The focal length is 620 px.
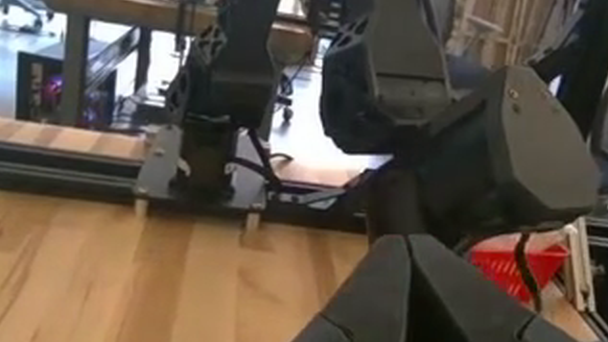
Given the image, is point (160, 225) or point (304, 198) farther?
point (304, 198)

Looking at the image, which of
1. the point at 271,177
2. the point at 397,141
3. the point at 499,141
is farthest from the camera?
the point at 271,177

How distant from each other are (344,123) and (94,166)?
38.3 cm

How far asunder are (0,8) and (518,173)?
4.370 meters

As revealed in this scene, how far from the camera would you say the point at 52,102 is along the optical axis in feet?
7.859

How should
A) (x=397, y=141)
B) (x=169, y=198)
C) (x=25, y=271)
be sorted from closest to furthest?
1. (x=397, y=141)
2. (x=25, y=271)
3. (x=169, y=198)

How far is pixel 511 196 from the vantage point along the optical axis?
0.269 m

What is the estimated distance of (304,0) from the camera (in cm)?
217.0

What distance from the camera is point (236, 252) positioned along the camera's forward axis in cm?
57.2

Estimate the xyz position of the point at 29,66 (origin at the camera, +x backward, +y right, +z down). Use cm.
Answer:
(-237.3, -100.9, -38.8)

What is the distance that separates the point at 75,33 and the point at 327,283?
1.496 meters

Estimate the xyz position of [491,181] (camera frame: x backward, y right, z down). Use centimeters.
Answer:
(-27.4, 8.5, 0.5)

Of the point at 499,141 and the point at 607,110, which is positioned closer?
the point at 499,141

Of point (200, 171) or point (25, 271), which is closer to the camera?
point (25, 271)

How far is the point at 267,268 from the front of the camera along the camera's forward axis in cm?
55.6

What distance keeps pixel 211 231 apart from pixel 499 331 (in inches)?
21.55

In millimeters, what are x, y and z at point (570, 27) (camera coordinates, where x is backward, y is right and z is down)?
(-590, 264, -141)

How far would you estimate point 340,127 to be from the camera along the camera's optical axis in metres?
0.358

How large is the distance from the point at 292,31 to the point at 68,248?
136.8 centimetres

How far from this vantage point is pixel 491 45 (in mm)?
4228

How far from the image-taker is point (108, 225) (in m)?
0.580

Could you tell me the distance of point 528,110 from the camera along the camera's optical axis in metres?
0.283

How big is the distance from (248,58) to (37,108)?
2078mm
